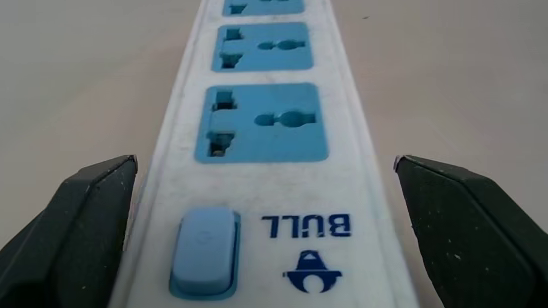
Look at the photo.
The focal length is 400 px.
**Before I do anything, I need to know how wide the blue switch is. [millimetres] No need to be exact.**
The real-world width of the blue switch is close to 11 millimeters.

**The blue switch: how long? [millimetres] No need to be exact.**
Judging from the image, the blue switch is about 18 millimeters long.

